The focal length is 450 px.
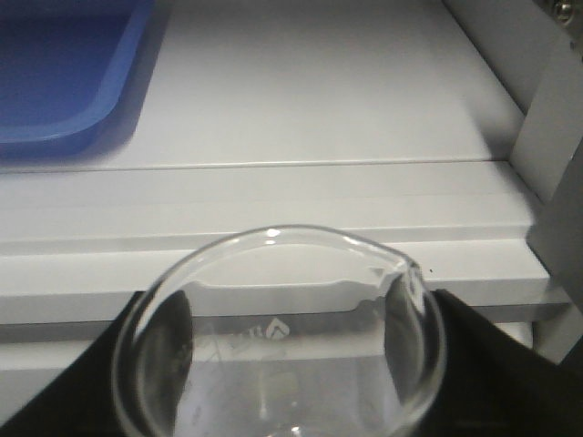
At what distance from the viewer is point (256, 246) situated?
0.137 metres

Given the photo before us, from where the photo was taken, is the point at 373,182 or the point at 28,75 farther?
the point at 28,75

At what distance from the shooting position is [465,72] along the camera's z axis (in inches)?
14.13

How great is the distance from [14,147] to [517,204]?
0.907ft

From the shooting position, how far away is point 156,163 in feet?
0.909

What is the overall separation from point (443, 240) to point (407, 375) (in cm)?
14.5

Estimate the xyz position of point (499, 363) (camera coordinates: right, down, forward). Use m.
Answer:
(0.036, 0.027, 0.077)

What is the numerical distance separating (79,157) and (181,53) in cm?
15.1

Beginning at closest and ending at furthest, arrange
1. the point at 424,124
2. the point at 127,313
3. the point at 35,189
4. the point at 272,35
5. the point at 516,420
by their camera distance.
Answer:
the point at 516,420 → the point at 127,313 → the point at 35,189 → the point at 424,124 → the point at 272,35

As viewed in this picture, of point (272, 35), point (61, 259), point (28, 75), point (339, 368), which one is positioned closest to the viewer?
point (339, 368)

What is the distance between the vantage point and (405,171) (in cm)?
26.9

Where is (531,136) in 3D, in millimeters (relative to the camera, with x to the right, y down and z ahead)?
(134, -38, 254)

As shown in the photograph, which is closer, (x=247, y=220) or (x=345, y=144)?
(x=247, y=220)

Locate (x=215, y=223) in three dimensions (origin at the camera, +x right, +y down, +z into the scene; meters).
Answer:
(-0.040, 0.010, 0.240)

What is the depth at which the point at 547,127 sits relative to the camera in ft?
0.787

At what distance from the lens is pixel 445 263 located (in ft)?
0.737

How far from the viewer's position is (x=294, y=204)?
0.250 m

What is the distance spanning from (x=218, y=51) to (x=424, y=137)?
0.654 ft

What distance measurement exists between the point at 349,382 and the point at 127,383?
7.5 cm

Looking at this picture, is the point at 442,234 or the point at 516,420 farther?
the point at 442,234

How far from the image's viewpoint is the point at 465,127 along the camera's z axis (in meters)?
0.303

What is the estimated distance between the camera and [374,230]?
0.767ft

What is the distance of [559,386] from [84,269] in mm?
211
